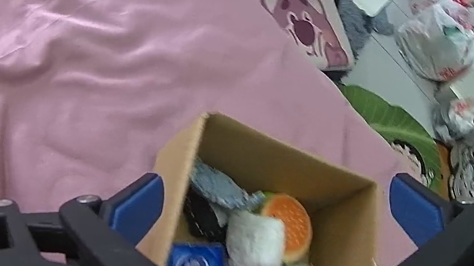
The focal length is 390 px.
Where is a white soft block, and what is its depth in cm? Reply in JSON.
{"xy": [254, 238], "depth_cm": 26.2}
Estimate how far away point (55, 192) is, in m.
0.249
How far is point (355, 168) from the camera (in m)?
0.395
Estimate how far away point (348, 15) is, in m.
1.295
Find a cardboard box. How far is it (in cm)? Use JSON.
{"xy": [341, 202], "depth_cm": 31.8}
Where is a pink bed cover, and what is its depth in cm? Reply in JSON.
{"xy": [82, 28], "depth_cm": 32.0}
